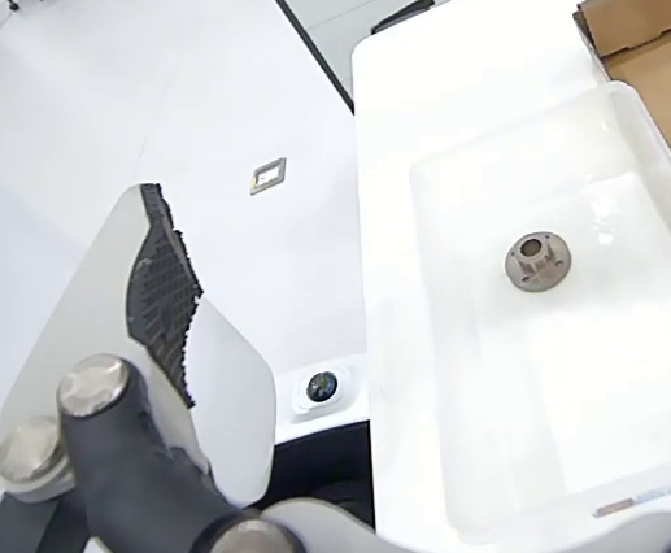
Of the two, point (260, 4) and point (200, 195), which one is farther back? Reply in plain English. Answer: Looks like point (260, 4).
Say how much deeper point (61, 160) sits than point (413, 384). Reply in plain English. Answer: By about 2.40 m.
Depth reading at point (335, 123)? Reply in plain English. Answer: Approximately 2.02 m.
What's the range from the camera to point (253, 92)? Reply in plain English. Answer: Estimated at 2.42 m.
Where along the depth axis is point (292, 52), counting from the camera? Reply in plain English. Answer: Looks like 2.46 m.
